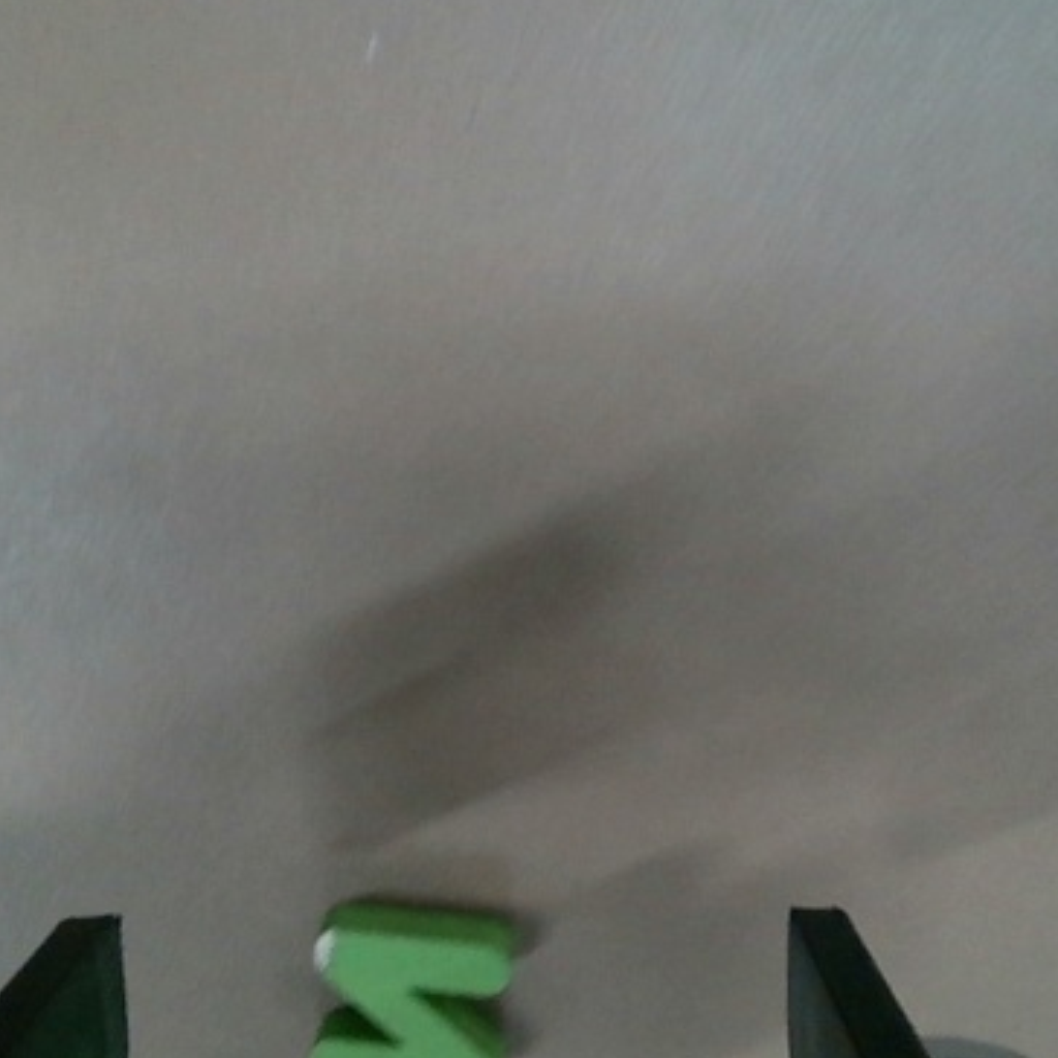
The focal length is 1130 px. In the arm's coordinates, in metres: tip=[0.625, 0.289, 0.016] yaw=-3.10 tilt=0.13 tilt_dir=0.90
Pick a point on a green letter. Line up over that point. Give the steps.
Green letter: pixel (417, 1007)
Where the gripper would land: (472, 865)
Offset right in the image ~ -0.008 m
Offset up in the image ~ -0.022 m
Image right, in the arm's axes = (cos(yaw), sin(yaw)) = (cos(-3.10), sin(-3.10)) = (-0.999, -0.042)
Image up, in the arm's axes = (-sin(yaw), cos(yaw)) = (0.042, -0.999)
Move = offset right * image right + offset up * image up = -0.008 * (-0.999, -0.042) + (-0.022) * (0.042, -0.999) = (0.007, 0.022) m
New position = tip + move = (0.625, 0.289) + (0.007, 0.022) = (0.632, 0.311) m
Length of the move = sqrt(0.007**2 + 0.022**2) = 0.023 m
Lined up before moving (within 0.02 m)? 0.023 >= 0.02, so no
